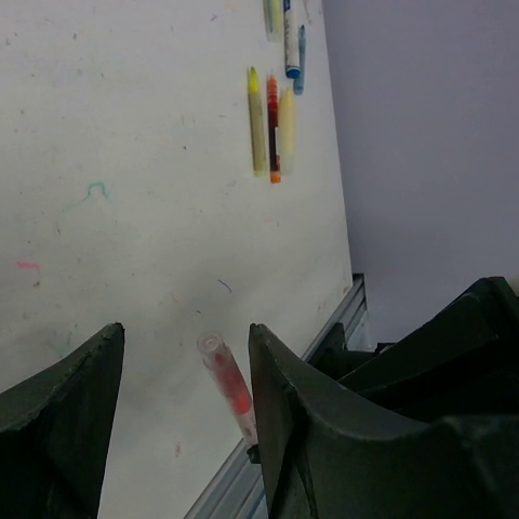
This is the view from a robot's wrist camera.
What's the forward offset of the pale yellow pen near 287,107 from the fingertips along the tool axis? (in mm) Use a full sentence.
Depth-wise, along the approach, the pale yellow pen near 287,107 lies in front of the fingers by 358 millimeters.
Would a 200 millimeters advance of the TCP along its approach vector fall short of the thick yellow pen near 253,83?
Yes
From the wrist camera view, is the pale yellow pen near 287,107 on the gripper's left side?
No
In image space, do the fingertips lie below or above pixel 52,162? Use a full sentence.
In the shot, the fingertips are below pixel 52,162.
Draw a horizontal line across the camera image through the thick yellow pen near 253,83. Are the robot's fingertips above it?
No.
